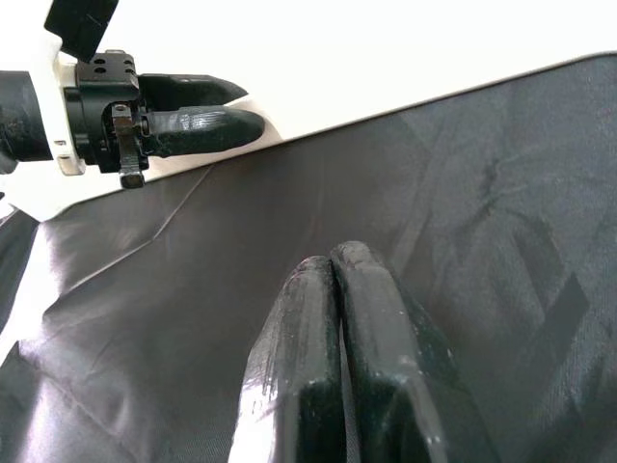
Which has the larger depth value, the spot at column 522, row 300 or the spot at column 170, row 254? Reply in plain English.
Between the spot at column 522, row 300 and the spot at column 170, row 254, the one lying at greater depth is the spot at column 170, row 254.
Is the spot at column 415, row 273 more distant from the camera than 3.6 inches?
Yes
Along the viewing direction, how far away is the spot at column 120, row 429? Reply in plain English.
The distance from the camera to the spot at column 120, row 429 comes out to 7.7 inches.
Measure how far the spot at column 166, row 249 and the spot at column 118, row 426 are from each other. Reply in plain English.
The real-world distance between the spot at column 166, row 249 and the spot at column 118, row 426 is approximately 4.2 inches.
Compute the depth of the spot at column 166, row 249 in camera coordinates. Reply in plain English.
The distance from the camera to the spot at column 166, row 249 is 10.2 inches.
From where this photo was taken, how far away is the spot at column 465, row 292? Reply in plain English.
The camera is separated from the spot at column 465, row 292 by 6.4 inches.
